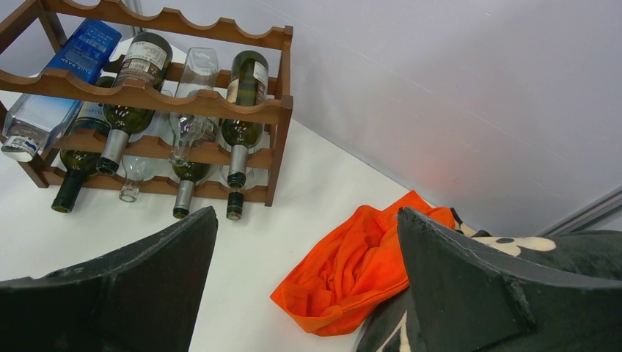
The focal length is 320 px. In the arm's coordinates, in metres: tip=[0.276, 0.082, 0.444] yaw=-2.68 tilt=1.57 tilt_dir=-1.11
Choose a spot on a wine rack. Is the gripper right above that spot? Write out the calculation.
Wine rack: at (57, 83)
Going straight down, the gripper lands: below the image
Offset right in the image ≈ -0.296 m
Offset up in the image ≈ 0.270 m
Image right, in the arm's axes = (cos(yaw), sin(yaw)) = (cos(-2.68), sin(-2.68)) = (-0.895, -0.445)
Image up, in the arm's axes = (-sin(yaw), cos(yaw)) = (0.445, -0.895)
Move = offset right × image right + offset up × image up = -0.296 × (-0.895, -0.445) + 0.270 × (0.445, -0.895) = (0.385, -0.110) m
Goal = tip + move = (0.276, 0.082) + (0.385, -0.110) = (0.661, -0.028) m
Distance to move = √(0.385² + (-0.110)²) = 0.400 m
Lined up (within 0.02 m)? 0.400 ≥ 0.02, so no
